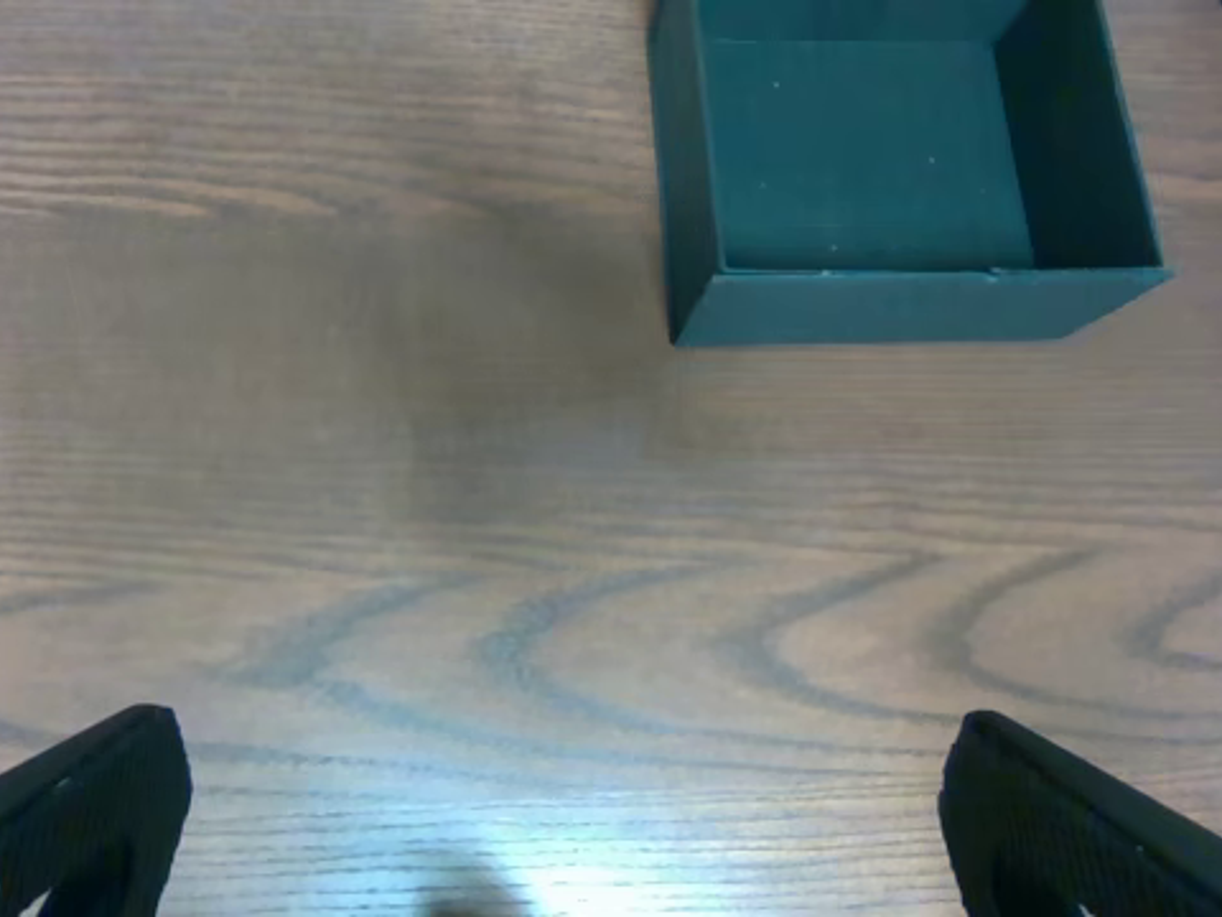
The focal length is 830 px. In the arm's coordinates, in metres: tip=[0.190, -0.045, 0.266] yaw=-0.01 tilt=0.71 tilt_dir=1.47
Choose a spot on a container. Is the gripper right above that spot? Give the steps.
Container: pixel (894, 126)
Spot straight below the gripper: (502, 690)
Error right in the picture ≈ 0.203 m
Error up in the picture ≈ 0.293 m
Picture right, in the arm's axes = (cos(yaw), sin(yaw)) = (cos(-0.01), sin(-0.01)) = (1.000, -0.010)
Picture up, in the arm's axes = (-sin(yaw), cos(yaw)) = (0.010, 1.000)
Move = error right × picture right + error up × picture up = 0.203 × (1.000, -0.010) + 0.293 × (0.010, 1.000) = (0.206, 0.291) m
New position = tip + move = (0.190, -0.045) + (0.206, 0.291) = (0.396, 0.246) m
Length of the move = √(0.206² + 0.291²) = 0.357 m
Lined up (within 0.02 m)? 0.357 ≥ 0.02, so no
